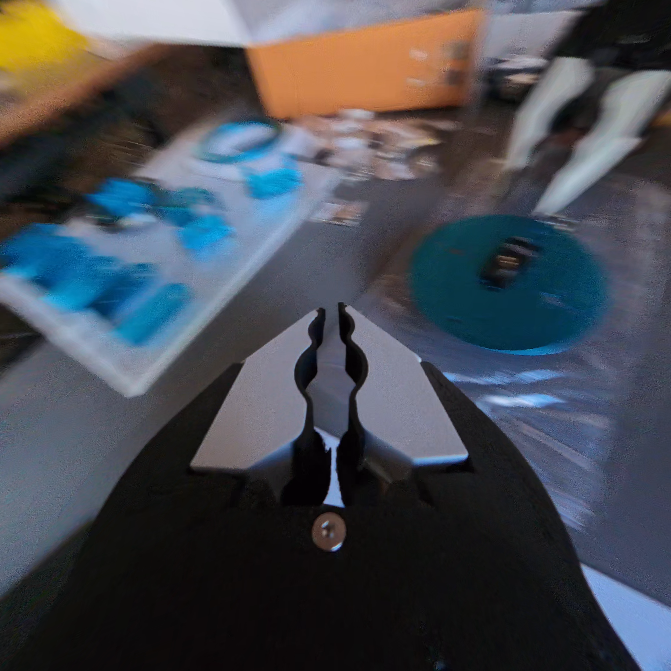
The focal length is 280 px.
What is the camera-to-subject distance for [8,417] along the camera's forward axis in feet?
0.758

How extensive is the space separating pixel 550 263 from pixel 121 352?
1.116ft

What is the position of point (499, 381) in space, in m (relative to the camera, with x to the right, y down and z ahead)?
(0.109, 0.031, 0.187)

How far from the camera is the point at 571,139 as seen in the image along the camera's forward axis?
282 millimetres

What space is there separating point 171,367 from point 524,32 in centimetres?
71.9

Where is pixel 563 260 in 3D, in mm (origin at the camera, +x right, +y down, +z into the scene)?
(154, -50, 189)

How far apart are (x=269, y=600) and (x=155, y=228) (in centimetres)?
39.1

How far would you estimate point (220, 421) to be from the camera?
7.5 cm

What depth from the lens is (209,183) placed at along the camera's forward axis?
0.366 m

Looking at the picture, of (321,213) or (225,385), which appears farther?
(321,213)

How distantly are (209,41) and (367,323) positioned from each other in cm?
51.2

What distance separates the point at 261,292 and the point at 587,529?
0.268m

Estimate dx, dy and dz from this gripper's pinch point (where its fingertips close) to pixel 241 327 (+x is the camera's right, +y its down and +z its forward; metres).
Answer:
(-0.081, 0.008, 0.090)

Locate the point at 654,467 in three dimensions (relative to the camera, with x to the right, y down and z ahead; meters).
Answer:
(0.173, 0.071, 0.153)

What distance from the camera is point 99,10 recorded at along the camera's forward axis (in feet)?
1.273

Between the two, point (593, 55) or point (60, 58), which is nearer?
point (593, 55)

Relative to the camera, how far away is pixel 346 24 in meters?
0.424

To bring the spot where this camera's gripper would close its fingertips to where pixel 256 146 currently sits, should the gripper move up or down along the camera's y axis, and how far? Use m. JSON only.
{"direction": "up", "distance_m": 0.257}

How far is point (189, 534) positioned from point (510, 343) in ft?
0.576

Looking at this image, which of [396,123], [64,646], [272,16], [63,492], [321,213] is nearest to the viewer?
[64,646]

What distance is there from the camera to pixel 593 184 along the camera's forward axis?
26.2cm

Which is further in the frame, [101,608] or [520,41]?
[520,41]

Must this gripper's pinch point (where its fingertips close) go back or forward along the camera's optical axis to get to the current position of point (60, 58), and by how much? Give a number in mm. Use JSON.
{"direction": "forward", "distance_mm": 756}

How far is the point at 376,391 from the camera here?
0.277 feet

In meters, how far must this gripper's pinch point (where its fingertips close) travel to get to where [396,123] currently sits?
0.338

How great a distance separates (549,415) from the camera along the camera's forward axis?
0.173 m

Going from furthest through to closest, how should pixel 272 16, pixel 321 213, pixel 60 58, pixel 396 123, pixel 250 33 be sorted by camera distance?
1. pixel 60 58
2. pixel 272 16
3. pixel 250 33
4. pixel 396 123
5. pixel 321 213
